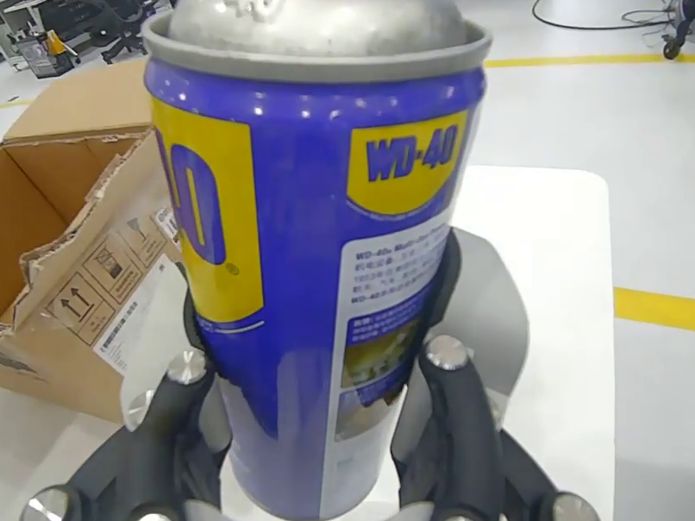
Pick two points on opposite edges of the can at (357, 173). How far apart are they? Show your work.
Real span: about 5.5 cm
Opposite edges: (165, 173), (464, 173)
Span in the image = 464 - 165 = 299 px
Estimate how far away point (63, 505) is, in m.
0.07
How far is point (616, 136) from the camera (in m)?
1.65
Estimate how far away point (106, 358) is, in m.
0.30
